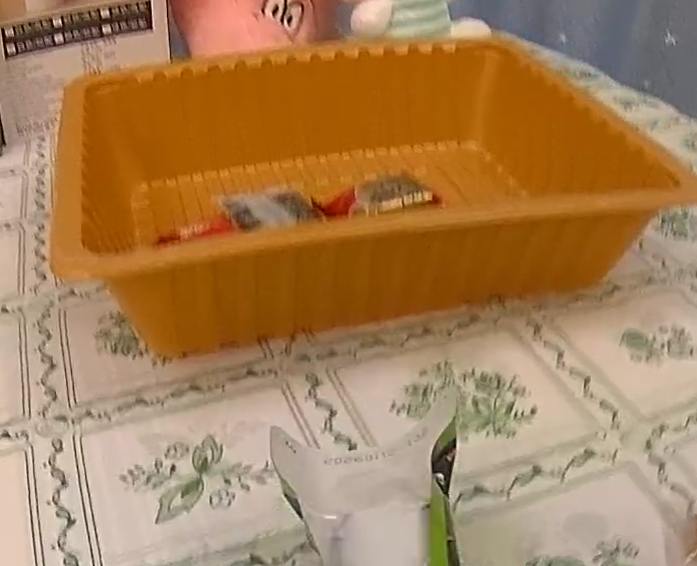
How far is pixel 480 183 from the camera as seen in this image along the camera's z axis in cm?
42.6

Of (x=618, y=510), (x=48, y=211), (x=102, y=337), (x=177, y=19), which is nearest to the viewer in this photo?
(x=618, y=510)

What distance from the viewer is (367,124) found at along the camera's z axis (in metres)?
0.446

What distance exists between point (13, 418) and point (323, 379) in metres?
0.124

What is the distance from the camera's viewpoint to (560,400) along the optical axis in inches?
10.83

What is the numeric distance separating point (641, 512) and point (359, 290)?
0.137 meters

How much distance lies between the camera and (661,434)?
0.259 m

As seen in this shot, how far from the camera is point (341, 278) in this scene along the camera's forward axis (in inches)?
11.33

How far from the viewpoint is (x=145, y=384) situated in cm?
28.5

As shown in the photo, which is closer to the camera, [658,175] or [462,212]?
[462,212]

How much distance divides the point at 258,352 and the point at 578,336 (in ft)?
0.446

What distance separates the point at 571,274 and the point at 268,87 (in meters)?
0.205

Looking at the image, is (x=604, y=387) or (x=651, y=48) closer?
(x=604, y=387)

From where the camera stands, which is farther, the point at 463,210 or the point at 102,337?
the point at 102,337

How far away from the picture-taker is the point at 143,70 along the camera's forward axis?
40.1 cm

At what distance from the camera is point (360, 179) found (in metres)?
0.427

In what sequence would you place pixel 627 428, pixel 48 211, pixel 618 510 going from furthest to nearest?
pixel 48 211, pixel 627 428, pixel 618 510

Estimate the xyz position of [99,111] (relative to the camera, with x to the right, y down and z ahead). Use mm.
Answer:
(-137, -98, 391)

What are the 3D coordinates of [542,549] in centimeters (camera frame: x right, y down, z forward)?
(6.1, 8.2, 21.6)

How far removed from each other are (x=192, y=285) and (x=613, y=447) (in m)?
0.164

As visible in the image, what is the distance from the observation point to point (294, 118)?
16.99 inches

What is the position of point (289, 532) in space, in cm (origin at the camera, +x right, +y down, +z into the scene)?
(-1.9, 7.8, 22.4)

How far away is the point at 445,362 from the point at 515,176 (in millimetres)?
176
